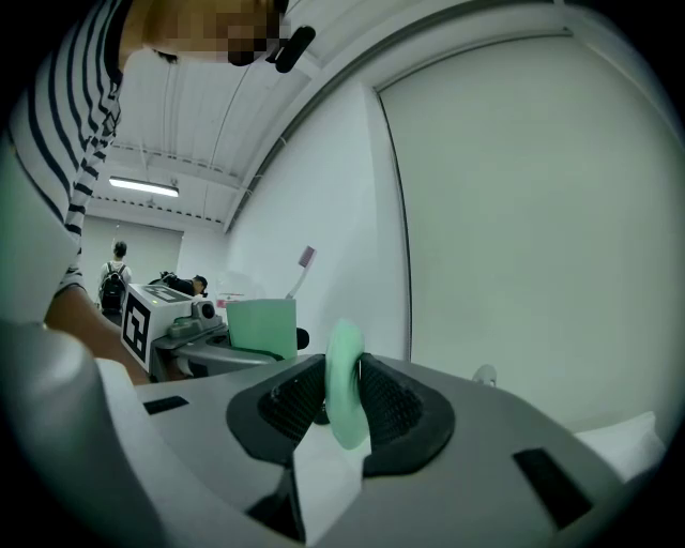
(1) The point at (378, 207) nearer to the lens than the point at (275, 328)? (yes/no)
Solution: No
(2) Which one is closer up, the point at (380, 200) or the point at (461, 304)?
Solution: The point at (461, 304)
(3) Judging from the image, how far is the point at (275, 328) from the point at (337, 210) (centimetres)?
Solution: 53.9 centimeters
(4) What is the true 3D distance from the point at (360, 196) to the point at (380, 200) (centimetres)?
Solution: 7.2 centimeters
